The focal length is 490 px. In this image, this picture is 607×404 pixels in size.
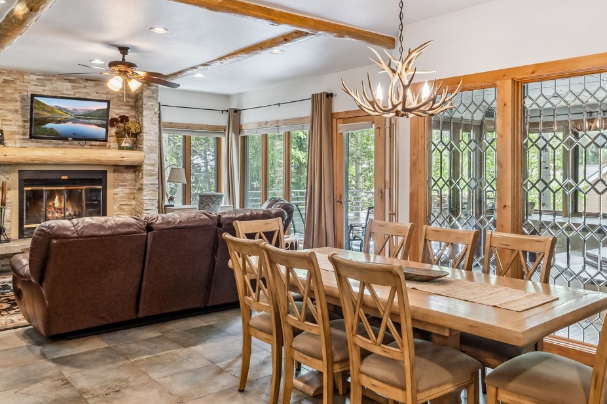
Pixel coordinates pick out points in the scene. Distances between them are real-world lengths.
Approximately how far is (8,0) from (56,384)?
304cm

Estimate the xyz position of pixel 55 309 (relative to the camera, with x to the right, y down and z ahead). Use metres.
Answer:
(-1.81, 0.79, 3.69)

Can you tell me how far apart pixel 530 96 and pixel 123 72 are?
4206 millimetres

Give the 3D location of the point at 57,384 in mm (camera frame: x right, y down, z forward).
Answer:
(-1512, 1127, 3118)

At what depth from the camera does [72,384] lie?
3.11 m

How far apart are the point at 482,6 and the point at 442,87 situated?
722mm

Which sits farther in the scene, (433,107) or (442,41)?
(442,41)

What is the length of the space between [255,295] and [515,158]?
7.73 ft

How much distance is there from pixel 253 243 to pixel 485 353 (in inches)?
51.1

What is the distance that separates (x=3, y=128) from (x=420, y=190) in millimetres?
5670

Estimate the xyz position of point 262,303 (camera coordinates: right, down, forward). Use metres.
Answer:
(-0.24, 0.58, 2.85)

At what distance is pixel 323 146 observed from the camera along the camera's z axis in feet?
22.4

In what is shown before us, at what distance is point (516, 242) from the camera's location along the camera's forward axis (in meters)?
2.91

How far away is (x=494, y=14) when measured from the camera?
384 cm

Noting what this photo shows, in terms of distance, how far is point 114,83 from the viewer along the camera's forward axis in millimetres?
5539

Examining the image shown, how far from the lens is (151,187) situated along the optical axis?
25.4ft

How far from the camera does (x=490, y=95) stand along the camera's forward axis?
3987 millimetres

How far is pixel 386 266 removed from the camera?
74.2 inches

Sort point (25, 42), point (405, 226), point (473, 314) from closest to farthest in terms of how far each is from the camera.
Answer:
point (473, 314)
point (405, 226)
point (25, 42)

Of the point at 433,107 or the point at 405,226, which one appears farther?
the point at 405,226

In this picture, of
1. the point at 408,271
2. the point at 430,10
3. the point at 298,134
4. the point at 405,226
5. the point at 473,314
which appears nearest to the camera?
the point at 473,314

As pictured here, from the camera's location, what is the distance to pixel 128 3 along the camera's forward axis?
4.03 meters

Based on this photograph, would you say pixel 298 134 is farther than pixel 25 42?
Yes
